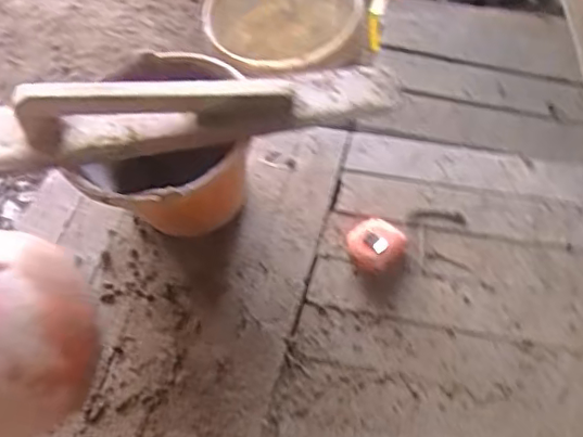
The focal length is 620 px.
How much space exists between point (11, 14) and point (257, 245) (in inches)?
52.85

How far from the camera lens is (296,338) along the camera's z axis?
816mm

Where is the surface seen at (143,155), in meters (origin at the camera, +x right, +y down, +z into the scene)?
(-0.184, -0.079, 0.825)

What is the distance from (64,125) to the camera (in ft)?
2.65

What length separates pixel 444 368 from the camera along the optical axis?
0.76m

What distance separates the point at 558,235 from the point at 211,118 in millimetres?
490

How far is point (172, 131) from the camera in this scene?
2.648 ft

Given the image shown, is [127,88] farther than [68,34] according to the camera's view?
No

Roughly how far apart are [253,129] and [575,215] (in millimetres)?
458

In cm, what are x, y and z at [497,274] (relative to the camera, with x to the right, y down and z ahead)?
(27.8, 7.6, 80.2)

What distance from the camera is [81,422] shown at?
0.79 meters

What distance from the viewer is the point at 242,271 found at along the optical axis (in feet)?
2.87

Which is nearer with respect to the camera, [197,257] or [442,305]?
[442,305]

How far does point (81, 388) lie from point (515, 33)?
87.5 cm

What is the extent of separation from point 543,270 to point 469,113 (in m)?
0.29

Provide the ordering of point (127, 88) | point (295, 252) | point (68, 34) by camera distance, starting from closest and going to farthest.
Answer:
point (127, 88), point (295, 252), point (68, 34)

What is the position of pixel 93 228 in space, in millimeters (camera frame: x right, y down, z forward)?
(-286, 16, 960)

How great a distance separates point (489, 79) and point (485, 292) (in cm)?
37.7

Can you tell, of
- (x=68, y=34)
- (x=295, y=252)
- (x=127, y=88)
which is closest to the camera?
(x=127, y=88)

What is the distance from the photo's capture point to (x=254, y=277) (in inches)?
34.23

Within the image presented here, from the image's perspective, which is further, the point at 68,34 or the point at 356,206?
the point at 68,34

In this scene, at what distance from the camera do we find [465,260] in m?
0.82

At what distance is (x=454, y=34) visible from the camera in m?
1.03
